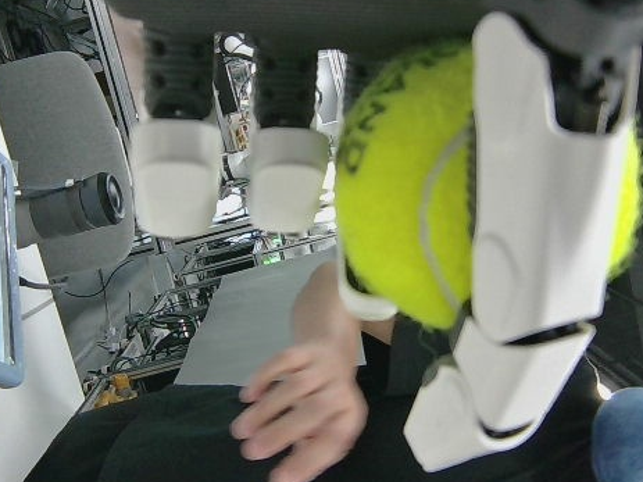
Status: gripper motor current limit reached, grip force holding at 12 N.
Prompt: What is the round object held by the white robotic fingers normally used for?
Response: Playing tennis

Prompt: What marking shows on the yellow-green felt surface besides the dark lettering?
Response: A pale curved seam line runs across the felt.

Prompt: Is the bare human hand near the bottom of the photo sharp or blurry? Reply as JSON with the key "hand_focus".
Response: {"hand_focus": "blurry"}

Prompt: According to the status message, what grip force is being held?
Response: 12 N

Prompt: Which one is less deep in the scene, the ball at pixel 461,199 or the spot at 179,110?
Response: ball at pixel 461,199

